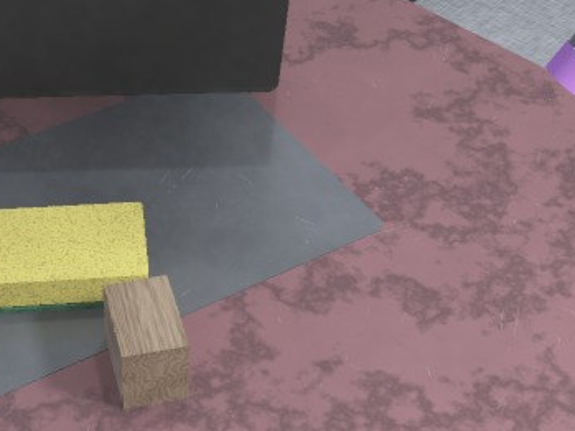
**Question:** Relative to the camera, is the laptop at [73, 12] nearer than the spot at pixel [177, 329]? Write 1 for yes and 0 for no.
**Answer:** 0

**Question:** Relative to the camera, is the spot at pixel [35, 33] nearer than the block at [147, 341]? Write 1 for yes and 0 for no.
**Answer:** 0

**Question:** Relative to the camera, is the spot at pixel [101, 145] nearer than the sponge at [58, 255]? Write 1 for yes and 0 for no.
**Answer:** 0

**Question:** Relative to the camera, is the spot at pixel [43, 140] nearer than the spot at pixel [165, 293]? Write 1 for yes and 0 for no.
**Answer:** 0

**Question:** Give me the range from the camera to the spot at pixel [2, 247]. No need to be exact.
**Answer:** approximately 35 inches

**Question:** How far is the spot at pixel [193, 315] from where the picture was taken? No need to be exact.
**Answer:** approximately 35 inches

**Question:** how far is it the laptop at [73, 12] to the sponge at [58, 255]
No need to be exact.
**Answer:** approximately 8 inches

